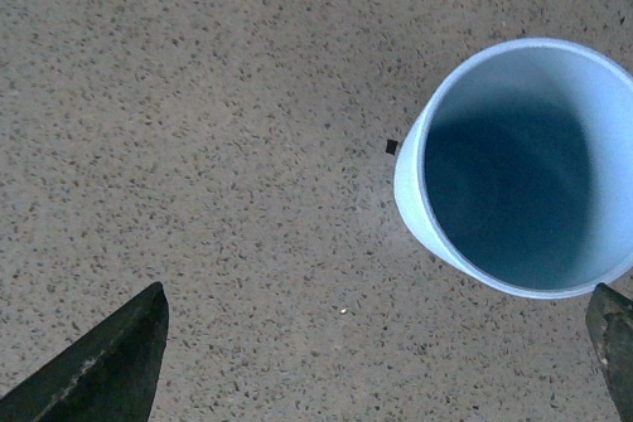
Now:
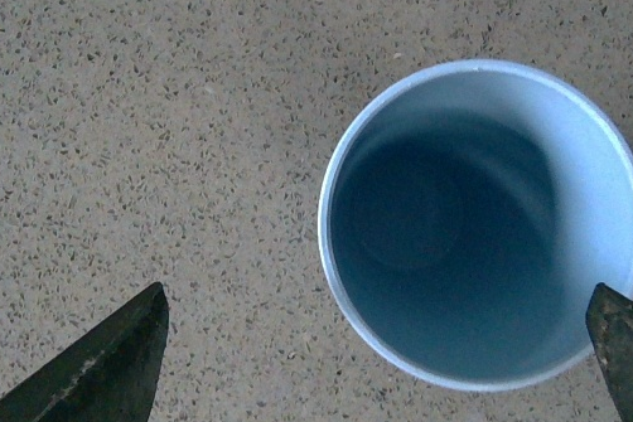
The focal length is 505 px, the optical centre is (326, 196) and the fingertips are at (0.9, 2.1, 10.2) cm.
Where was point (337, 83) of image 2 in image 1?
[390, 73]
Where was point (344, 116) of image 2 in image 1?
[396, 102]
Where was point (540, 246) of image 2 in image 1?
[571, 218]
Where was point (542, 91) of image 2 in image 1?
[591, 67]
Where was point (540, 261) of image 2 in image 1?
[570, 233]
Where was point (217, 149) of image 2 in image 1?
[284, 126]
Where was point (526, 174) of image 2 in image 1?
[564, 150]
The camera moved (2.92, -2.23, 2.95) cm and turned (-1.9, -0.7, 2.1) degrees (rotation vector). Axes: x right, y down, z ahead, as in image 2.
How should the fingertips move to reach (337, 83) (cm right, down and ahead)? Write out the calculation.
In image 1: (390, 73)
Lens distortion: small
Without the rotation = (390, 73) rotated by (1.9, 0.7, -2.1) degrees = (392, 52)
Disparity in x = 392 - 337 = 55 px
Pixels from centre = 392 - 326 = 66 px
Depth = (focal length * move right - pixels from centre * move ahead) / disparity = (505 * 2.92 - 66 * 2.95) / 55 = (1474.6 - 194.7) / 55 = 1279.9 / 55 = 23.3 cm
Right of the camera = (x - centre x) * depth / focal length = (337 - 326) * 23.3 / 505 = 0.5 cm
Down from the camera = (y - centre y) * depth / focal length = (83 - 196) * 23.3 / 505 = -5.2 cm
Offset = (right, down, depth) - fingertips = (0.5, -5.2, 23.3) - (0.9, 2.1, 10.2) = (-0.4, -7.3, 13.1) cm
Between the fingers? no
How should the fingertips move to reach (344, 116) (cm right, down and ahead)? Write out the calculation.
In image 1: (396, 102)
Lens distortion: small
Without the rotation = (396, 102) rotated by (1.9, 0.7, -2.1) degrees = (399, 82)
Disparity in x = 399 - 344 = 55 px
Pixels from centre = 399 - 326 = 73 px
Depth = (focal length * move right - pixels from centre * move ahead) / disparity = (505 * 2.92 - 73 * 2.95) / 55 = (1474.6 - 215.35) / 55 = 1259.25 / 55 = 22.9 cm
Right of the camera = (x - centre x) * depth / focal length = (344 - 326) * 22.9 / 505 = 0.8 cm
Down from the camera = (y - centre y) * depth / focal length = (116 - 196) * 22.9 / 505 = -3.6 cm
Offset = (right, down, depth) - fingertips = (0.8, -3.6, 22.9) - (0.9, 2.1, 10.2) = (-0.1, -5.7, 12.7) cm
Between the fingers? no
